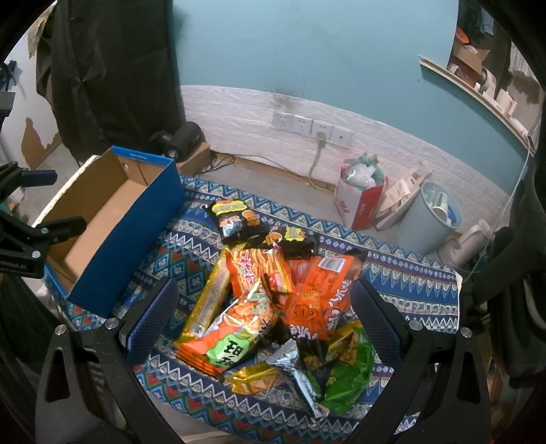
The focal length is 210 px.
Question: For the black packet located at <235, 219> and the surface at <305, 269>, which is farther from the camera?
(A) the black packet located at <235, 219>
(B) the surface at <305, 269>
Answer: (A) the black packet located at <235, 219>

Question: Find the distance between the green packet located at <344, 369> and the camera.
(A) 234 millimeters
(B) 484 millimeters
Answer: (A) 234 millimeters

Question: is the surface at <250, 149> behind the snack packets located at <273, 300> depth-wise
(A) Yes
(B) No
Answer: (A) Yes

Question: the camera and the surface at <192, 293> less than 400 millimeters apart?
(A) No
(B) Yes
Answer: (B) Yes

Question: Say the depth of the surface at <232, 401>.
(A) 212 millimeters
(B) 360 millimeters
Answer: (A) 212 millimeters

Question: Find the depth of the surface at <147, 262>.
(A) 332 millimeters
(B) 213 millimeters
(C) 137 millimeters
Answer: (A) 332 millimeters

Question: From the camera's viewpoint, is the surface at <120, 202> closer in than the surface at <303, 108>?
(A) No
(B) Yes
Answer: (B) Yes

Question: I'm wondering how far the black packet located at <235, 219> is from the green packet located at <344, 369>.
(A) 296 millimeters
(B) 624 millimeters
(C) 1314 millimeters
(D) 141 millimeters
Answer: (A) 296 millimeters

